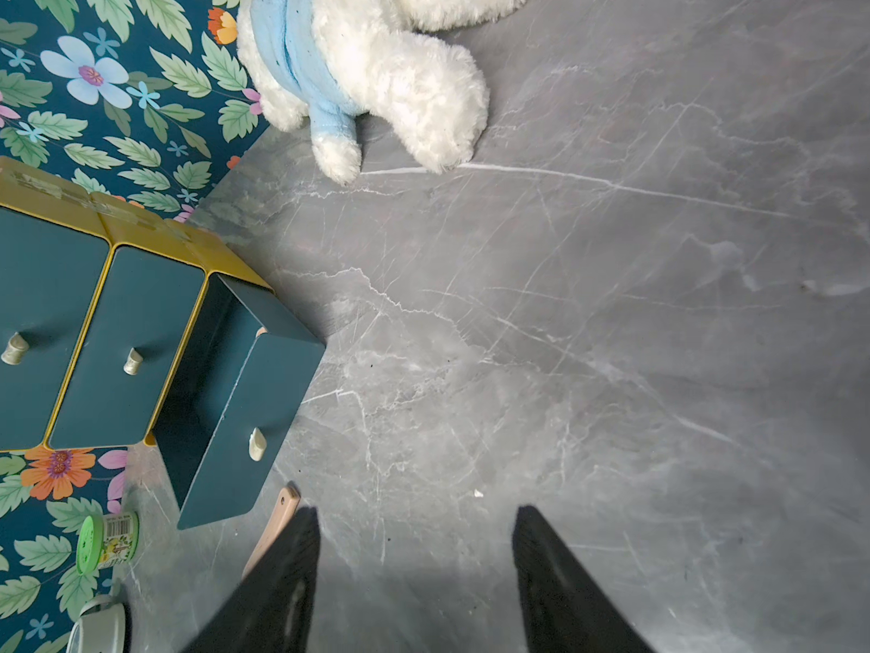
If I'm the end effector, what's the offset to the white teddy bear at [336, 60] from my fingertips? 0.055 metres to the left; 0.127 metres up; 0.267 metres forward
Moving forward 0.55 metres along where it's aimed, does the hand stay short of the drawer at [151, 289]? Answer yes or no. No
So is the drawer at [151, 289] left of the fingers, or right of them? Left
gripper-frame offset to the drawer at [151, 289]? 0.229 metres to the left; 0.036 metres down; 0.238 metres forward
